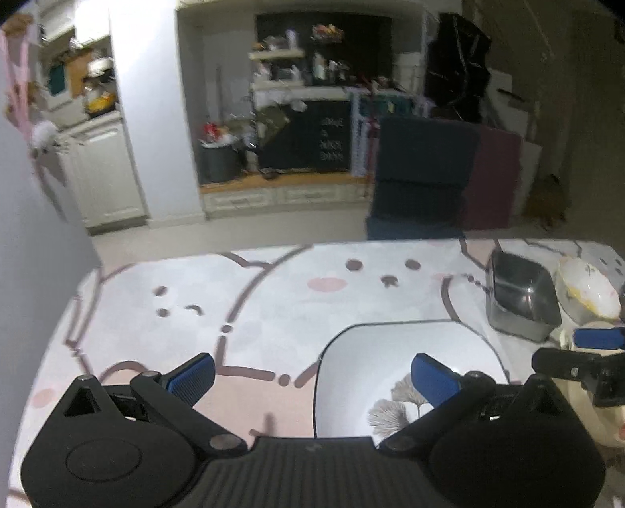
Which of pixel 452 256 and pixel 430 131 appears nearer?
pixel 452 256

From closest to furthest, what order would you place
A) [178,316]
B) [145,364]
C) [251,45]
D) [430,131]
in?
[145,364] < [178,316] < [430,131] < [251,45]

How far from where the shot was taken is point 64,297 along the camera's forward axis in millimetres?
646

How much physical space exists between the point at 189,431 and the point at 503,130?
2.304 m

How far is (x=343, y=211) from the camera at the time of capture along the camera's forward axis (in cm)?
211.4

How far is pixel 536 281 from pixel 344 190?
176.2cm

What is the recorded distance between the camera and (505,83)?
60.13 inches

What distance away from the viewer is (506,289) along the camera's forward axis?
389 millimetres

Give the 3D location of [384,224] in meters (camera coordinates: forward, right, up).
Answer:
(1.156, 0.286, 0.122)

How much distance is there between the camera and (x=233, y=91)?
1.946 meters

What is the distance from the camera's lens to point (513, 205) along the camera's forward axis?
2172 mm

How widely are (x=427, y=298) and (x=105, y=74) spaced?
237.3 centimetres

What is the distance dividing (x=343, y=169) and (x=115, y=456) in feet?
6.879

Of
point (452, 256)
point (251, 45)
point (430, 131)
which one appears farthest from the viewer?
point (251, 45)

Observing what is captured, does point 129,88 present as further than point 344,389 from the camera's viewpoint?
Yes

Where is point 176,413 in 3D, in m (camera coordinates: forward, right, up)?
(0.065, -0.037, -0.042)

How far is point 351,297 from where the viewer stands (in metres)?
0.382

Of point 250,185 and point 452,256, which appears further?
point 250,185

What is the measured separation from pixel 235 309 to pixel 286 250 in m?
0.136

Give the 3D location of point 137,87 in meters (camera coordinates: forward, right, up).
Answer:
(1.427, -1.087, 1.088)

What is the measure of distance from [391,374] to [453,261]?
0.787ft

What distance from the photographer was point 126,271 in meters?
0.430

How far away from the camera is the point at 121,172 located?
1.786 m
